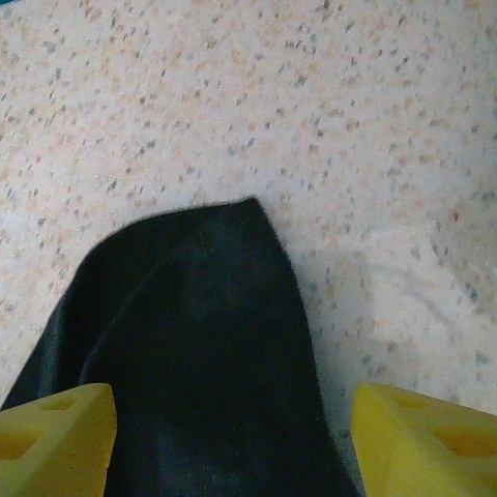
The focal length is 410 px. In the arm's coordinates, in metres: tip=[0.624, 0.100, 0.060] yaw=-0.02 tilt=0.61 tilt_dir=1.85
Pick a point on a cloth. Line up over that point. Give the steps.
Cloth: at (179, 313)
Spot straight below the gripper: (252, 379)
Gap right in the picture ≈ -0.022 m
Gap up in the picture ≈ 0.020 m
Picture right, in the arm's axes = (cos(yaw), sin(yaw)) = (cos(-0.02), sin(-0.02)) = (1.000, -0.020)
Picture up, in the arm's axes = (-sin(yaw), cos(yaw)) = (0.020, 1.000)
Move = gap right × picture right + gap up × picture up = -0.022 × (1.000, -0.020) + 0.020 × (0.020, 1.000) = (-0.022, 0.020) m
Target = tip + move = (0.624, 0.100) + (-0.022, 0.020) = (0.602, 0.120) m
Distance to move = √((-0.022)² + 0.020²) = 0.030 m
Lined up already (within 0.02 m)? 0.030 ≥ 0.02, so no
